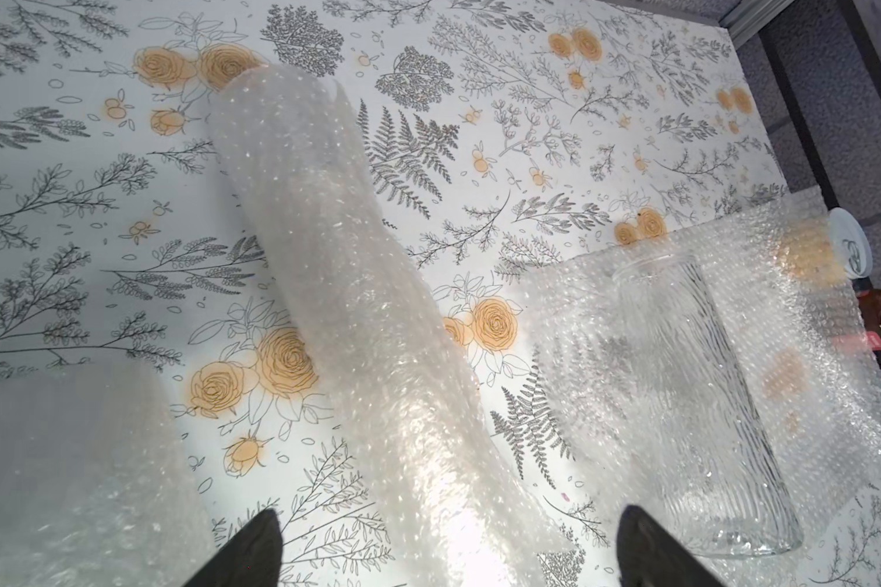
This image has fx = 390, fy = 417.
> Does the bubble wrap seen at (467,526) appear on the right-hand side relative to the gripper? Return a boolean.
True
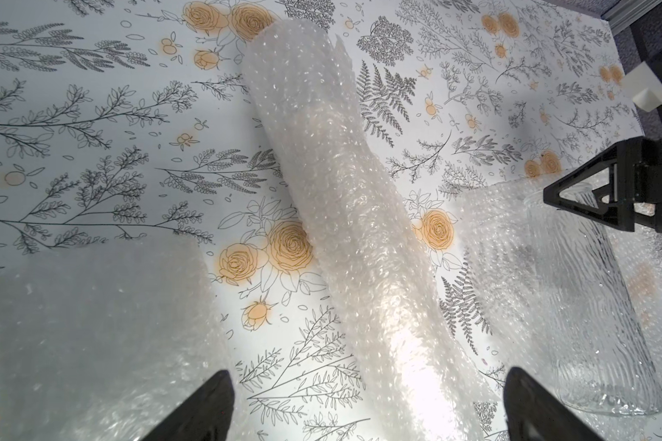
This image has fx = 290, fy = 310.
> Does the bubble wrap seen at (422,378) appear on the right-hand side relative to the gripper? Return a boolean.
True
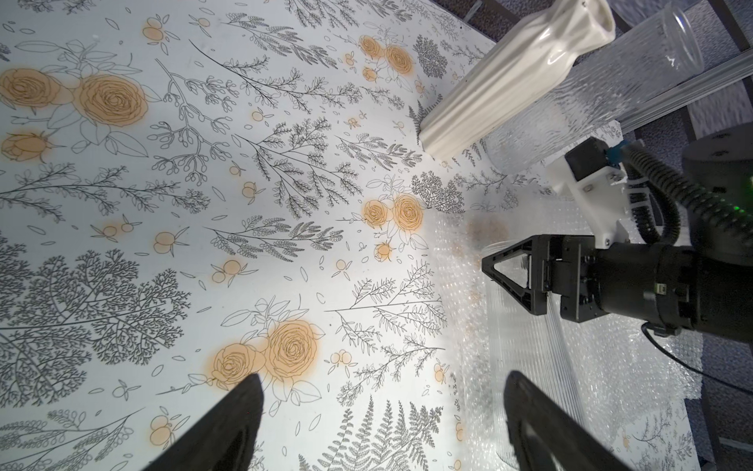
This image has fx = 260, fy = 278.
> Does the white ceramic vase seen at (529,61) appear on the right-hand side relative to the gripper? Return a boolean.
True
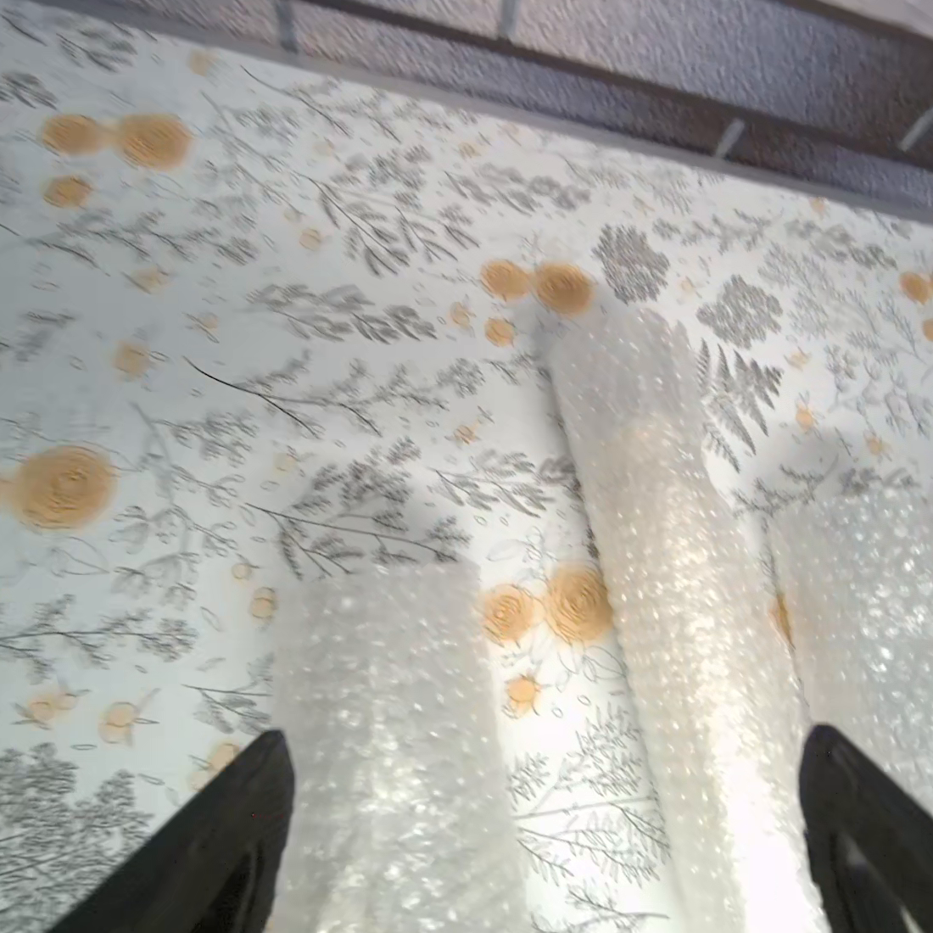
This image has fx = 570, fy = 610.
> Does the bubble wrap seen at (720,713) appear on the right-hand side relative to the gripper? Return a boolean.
True
